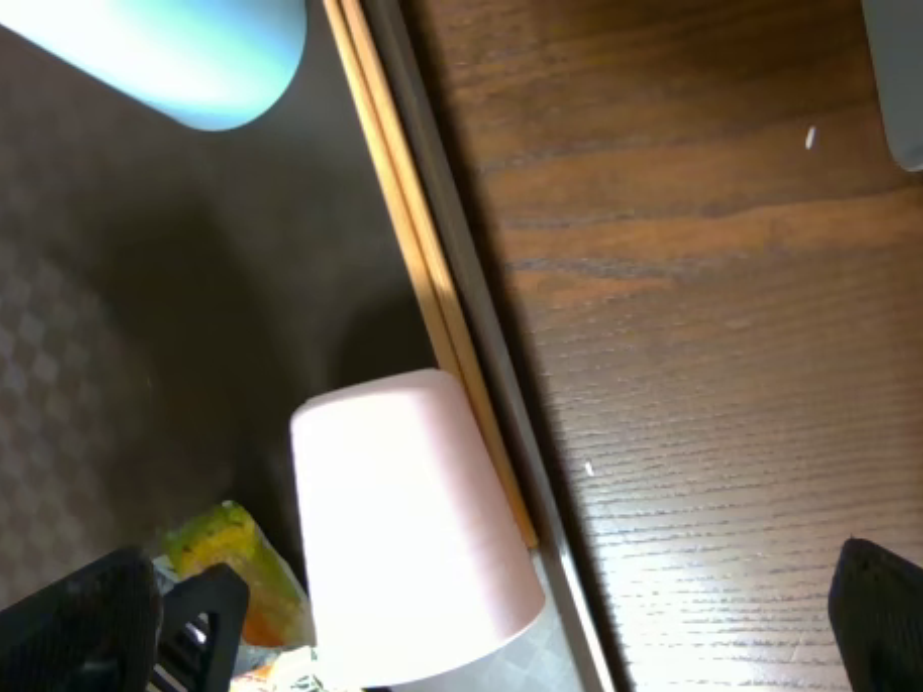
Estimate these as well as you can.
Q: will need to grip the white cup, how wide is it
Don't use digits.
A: Seven centimetres.
